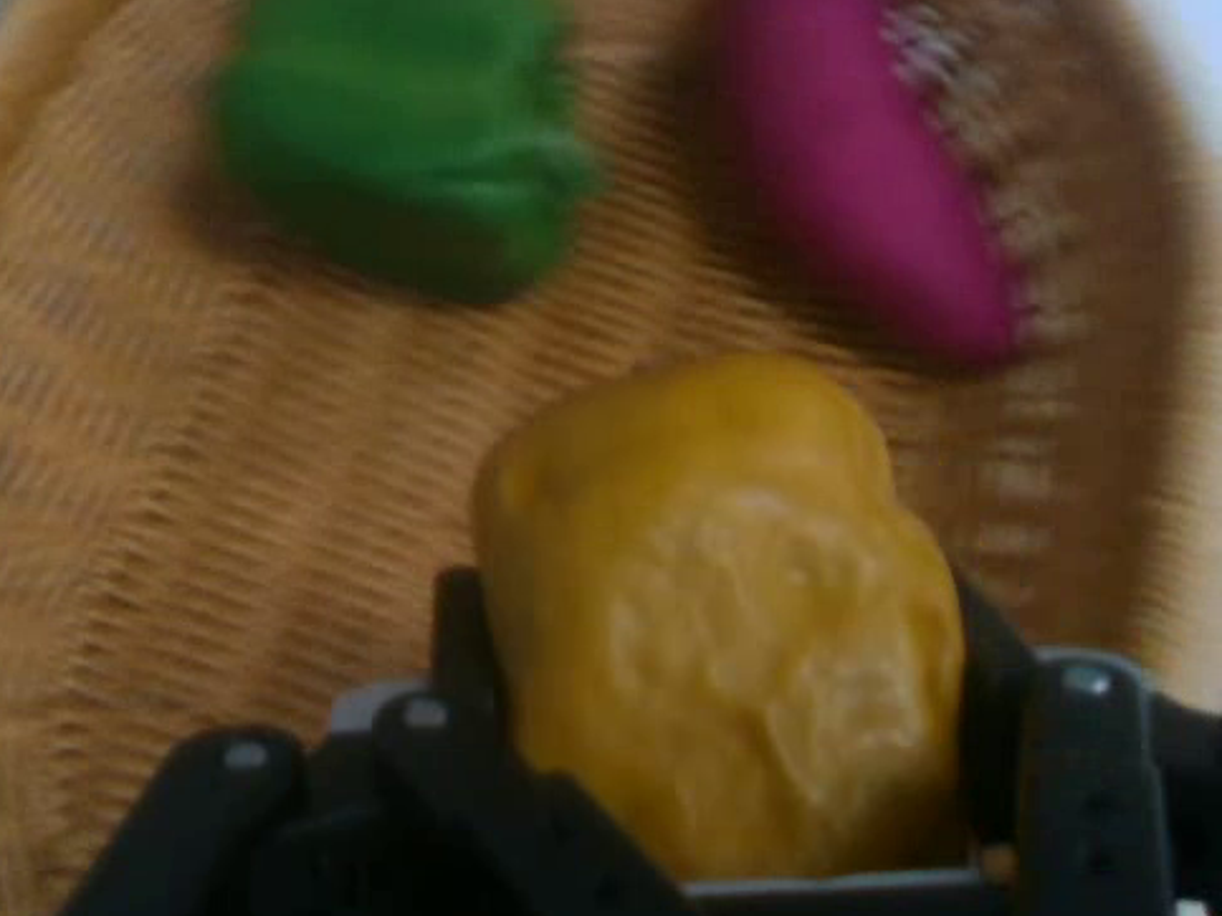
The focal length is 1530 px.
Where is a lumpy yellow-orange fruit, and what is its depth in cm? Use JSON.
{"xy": [727, 611], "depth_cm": 14.6}
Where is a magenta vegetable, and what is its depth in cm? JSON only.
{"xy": [861, 137], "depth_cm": 32.8}
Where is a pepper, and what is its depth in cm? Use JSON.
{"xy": [398, 122], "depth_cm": 32.5}
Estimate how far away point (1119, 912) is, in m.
0.099
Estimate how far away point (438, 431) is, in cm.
35.9
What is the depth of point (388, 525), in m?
0.353
